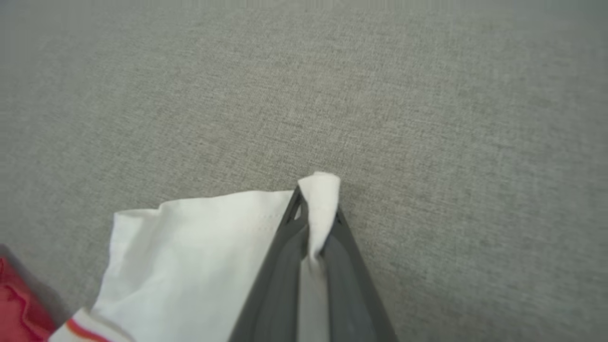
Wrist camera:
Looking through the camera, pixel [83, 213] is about 12.4 centimetres away.
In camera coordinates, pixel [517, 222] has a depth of 8.6 centimetres.
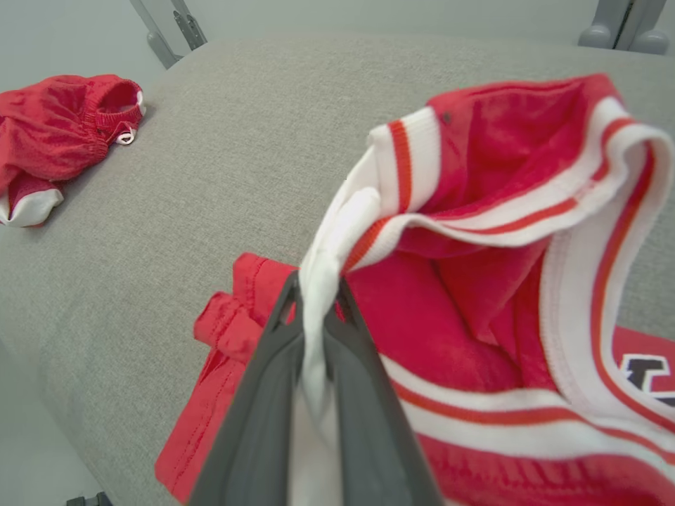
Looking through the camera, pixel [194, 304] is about 24.7 centimetres away.
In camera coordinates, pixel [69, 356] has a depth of 26.9 centimetres.
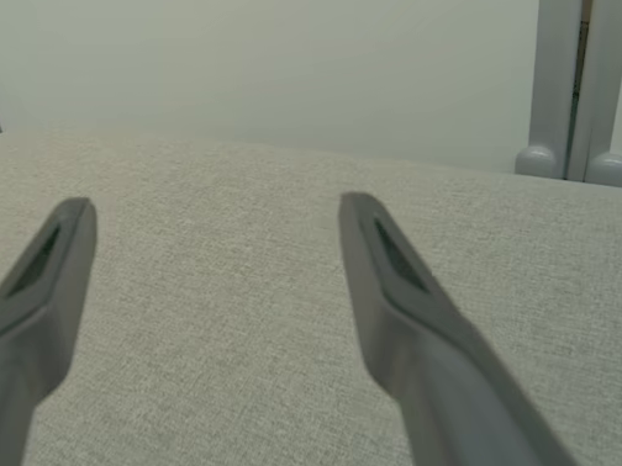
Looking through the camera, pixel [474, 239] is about 35.6 centimetres away.
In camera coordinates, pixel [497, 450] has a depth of 7.4 centimetres.
